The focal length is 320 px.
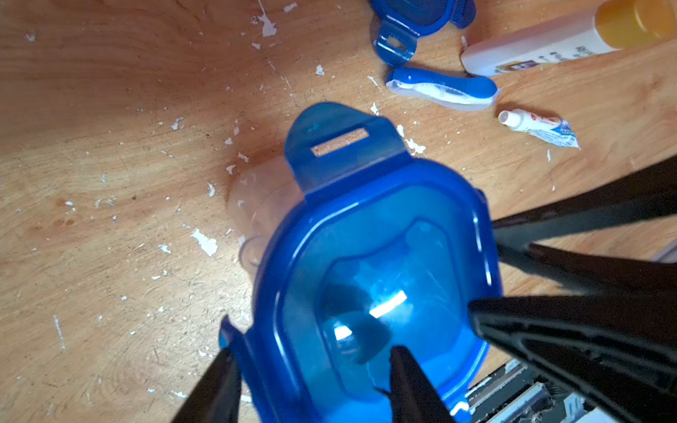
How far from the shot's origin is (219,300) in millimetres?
224

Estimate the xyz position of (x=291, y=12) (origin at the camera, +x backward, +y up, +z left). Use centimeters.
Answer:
(-20.6, 12.6, 3.2)

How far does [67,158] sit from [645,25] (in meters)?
0.322

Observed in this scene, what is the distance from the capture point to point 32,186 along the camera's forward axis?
166mm

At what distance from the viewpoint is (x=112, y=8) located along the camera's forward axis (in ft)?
0.540

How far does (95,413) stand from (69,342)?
48 mm

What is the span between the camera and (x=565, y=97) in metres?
0.336

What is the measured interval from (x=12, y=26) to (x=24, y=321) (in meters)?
0.151

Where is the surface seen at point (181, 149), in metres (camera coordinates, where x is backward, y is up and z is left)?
(-0.194, 0.037, 0.099)

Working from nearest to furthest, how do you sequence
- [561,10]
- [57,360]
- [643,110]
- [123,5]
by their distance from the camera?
[123,5], [57,360], [561,10], [643,110]

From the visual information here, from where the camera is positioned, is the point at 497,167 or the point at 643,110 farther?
the point at 643,110

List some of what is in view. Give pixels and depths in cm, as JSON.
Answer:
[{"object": "blue lid", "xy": [373, 280], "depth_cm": 9.9}, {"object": "small tube", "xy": [539, 130], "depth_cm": 30.3}, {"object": "yellow-capped bottle", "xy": [564, 34], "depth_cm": 20.0}, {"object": "blue toothbrush", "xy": [444, 88], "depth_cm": 25.4}]

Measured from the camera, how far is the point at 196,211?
8.11 inches

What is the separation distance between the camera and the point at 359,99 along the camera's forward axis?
0.787ft

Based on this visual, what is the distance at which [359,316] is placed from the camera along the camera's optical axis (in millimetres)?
100

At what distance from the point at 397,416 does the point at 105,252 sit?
185 mm

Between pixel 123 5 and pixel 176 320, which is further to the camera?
pixel 176 320

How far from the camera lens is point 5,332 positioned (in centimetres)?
17.5
